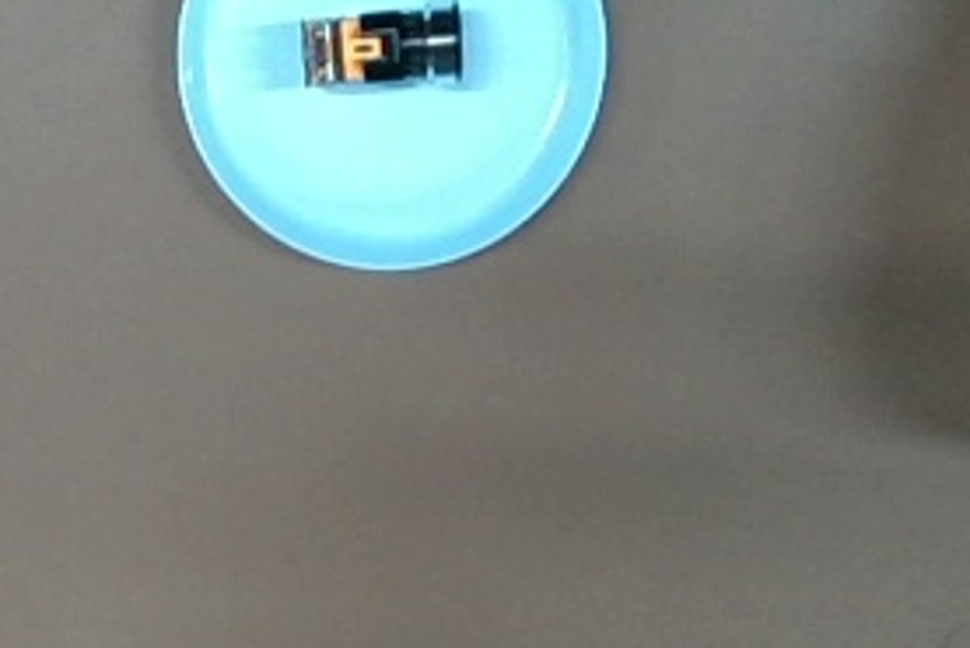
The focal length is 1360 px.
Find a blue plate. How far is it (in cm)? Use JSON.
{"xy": [383, 197], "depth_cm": 61.1}
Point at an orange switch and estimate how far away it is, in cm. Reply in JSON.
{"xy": [383, 43], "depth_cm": 57.3}
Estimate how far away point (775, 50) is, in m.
0.606
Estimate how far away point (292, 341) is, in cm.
63.2
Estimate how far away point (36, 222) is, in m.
0.620
